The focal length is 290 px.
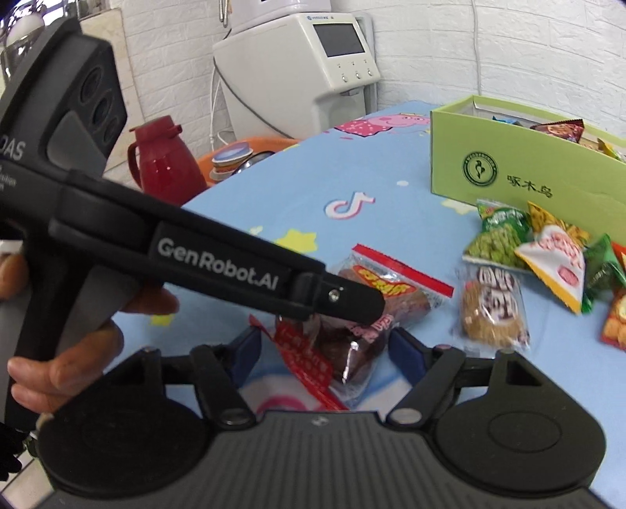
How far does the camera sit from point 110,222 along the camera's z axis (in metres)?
0.070

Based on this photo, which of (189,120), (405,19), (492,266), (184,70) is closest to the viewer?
(492,266)

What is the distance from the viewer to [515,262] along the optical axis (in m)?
0.180

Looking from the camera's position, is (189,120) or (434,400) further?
(189,120)

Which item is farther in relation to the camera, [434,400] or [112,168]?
[112,168]

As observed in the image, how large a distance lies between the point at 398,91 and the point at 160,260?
0.831 metres

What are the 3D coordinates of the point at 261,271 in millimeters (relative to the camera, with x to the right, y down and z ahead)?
(-21, 4, 97)

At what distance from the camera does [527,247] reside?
16.6cm

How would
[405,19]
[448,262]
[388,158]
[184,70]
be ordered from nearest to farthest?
[448,262] < [388,158] < [405,19] < [184,70]

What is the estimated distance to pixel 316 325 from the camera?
146mm

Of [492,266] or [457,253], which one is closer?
[492,266]

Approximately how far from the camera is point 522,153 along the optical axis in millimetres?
197

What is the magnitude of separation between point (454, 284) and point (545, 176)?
13.4 cm

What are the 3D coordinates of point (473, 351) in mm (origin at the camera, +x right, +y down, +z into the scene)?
(84, 51, 142)

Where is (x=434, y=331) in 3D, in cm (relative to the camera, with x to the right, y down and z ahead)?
(6.9, 4.4, 16.7)

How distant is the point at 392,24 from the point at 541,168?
67.6 centimetres

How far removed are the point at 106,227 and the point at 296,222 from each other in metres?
0.219

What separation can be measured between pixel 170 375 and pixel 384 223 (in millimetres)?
220

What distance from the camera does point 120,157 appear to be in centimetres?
73.0

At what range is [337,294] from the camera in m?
0.116

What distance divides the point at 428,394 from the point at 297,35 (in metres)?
0.726

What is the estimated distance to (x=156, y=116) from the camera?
2.479ft

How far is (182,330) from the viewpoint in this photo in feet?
0.644
